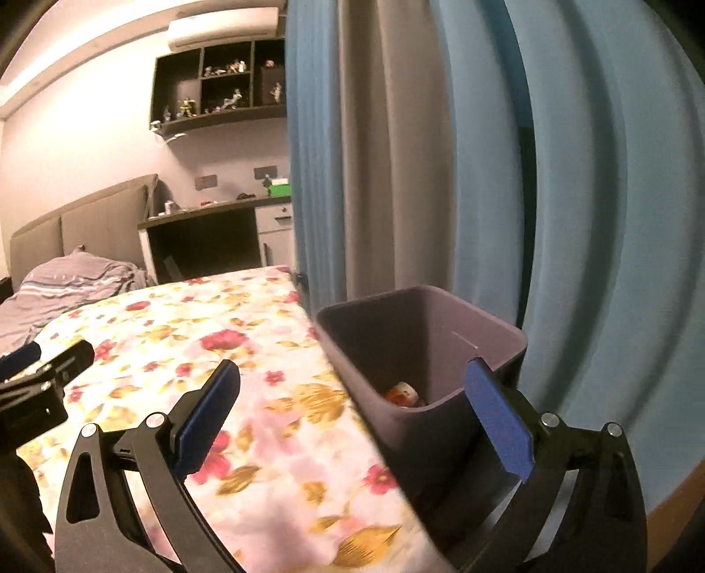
Tell me the distance from the camera to the point at (192,228). I need it in millimetres. Answer: 1513 millimeters or so.
Depth-wise, which is further back, the point at (334,83) or the point at (460,293)? Answer: The point at (334,83) is the more distant one.
Distance of the point at (173,150) from the lens in millimetres? Answer: 1512 millimeters, roughly.
Of the point at (362,53) and the point at (148,440), which sits deeper in the scene? Answer: Probably the point at (362,53).
How far would I have to move to get from the point at (334,83) to the point at (372,195) in a straight line in millimetres? Answer: 316 millimeters
